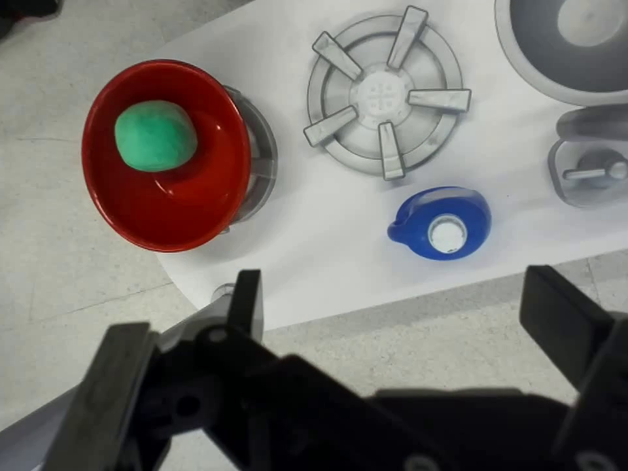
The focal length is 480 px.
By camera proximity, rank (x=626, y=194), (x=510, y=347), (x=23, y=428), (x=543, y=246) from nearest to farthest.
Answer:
(x=23, y=428), (x=626, y=194), (x=543, y=246), (x=510, y=347)

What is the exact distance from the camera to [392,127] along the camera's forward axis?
39.7cm

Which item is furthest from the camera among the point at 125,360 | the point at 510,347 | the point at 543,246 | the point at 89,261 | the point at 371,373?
the point at 89,261

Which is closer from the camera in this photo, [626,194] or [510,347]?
[626,194]

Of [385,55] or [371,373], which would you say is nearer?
[385,55]

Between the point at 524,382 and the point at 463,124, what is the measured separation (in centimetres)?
60.8

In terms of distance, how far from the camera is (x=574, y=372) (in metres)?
0.134

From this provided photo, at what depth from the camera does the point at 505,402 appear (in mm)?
94

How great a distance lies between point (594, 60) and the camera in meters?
0.382

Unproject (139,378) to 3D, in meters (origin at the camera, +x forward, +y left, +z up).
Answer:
(0.097, 0.035, -0.029)

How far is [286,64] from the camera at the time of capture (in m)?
0.430

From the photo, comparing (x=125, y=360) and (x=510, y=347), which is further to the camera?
(x=510, y=347)

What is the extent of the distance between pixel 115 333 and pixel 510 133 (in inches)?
14.11

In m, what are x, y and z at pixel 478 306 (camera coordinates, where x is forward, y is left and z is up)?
(0.836, -0.285, -0.123)

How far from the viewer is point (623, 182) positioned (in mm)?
362

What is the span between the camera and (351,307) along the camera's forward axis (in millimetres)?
450

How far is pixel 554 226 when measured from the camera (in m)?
0.390

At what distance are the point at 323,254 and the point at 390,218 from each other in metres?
0.071

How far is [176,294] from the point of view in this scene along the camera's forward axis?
0.990 metres

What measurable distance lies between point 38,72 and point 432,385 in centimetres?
103.1

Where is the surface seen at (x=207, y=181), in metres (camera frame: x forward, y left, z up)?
(0.453, 0.102, 0.051)

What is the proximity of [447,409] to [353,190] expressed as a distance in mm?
347

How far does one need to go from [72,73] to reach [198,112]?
730 millimetres
